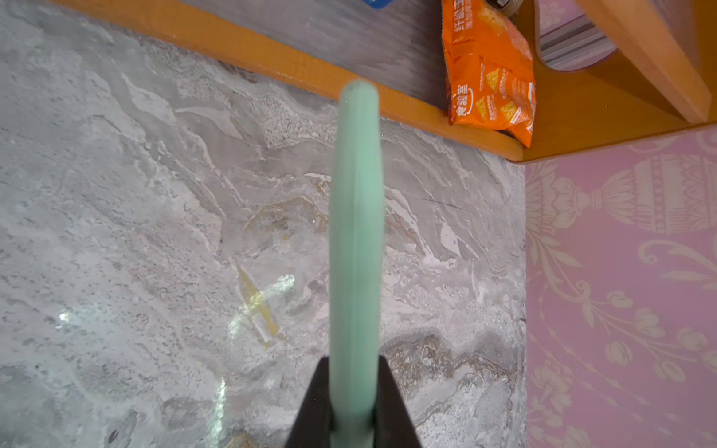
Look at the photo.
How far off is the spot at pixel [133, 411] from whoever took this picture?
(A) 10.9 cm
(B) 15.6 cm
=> (B)
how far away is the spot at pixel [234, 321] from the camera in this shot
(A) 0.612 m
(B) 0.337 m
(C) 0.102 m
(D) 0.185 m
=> (D)
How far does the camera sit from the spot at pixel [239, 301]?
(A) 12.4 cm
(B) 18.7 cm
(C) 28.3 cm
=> (B)
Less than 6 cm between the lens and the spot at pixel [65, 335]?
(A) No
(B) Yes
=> (A)
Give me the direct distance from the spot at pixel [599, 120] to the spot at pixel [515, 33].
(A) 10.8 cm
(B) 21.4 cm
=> (A)
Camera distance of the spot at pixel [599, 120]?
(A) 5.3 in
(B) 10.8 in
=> (B)
